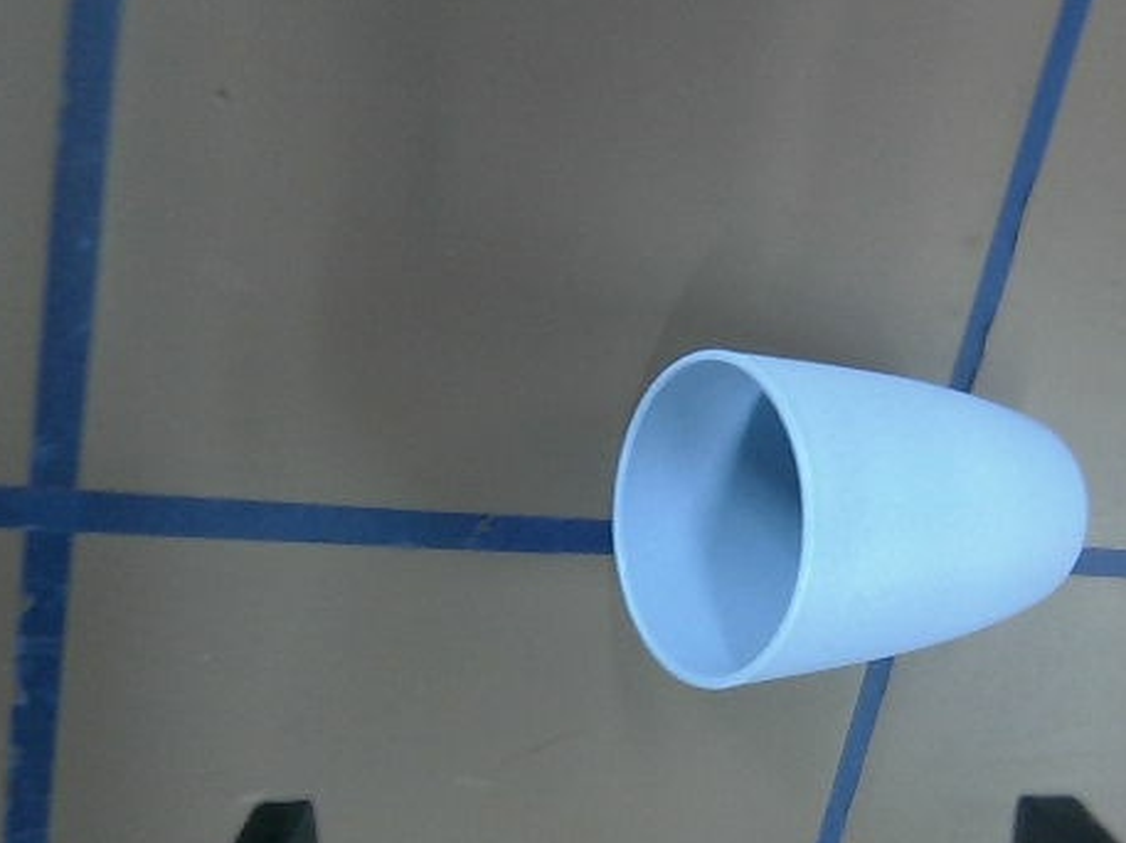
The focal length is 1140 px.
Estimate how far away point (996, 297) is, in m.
0.34
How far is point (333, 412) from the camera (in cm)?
27.1
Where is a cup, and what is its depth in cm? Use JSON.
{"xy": [819, 516], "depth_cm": 23.0}
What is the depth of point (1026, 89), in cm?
32.3
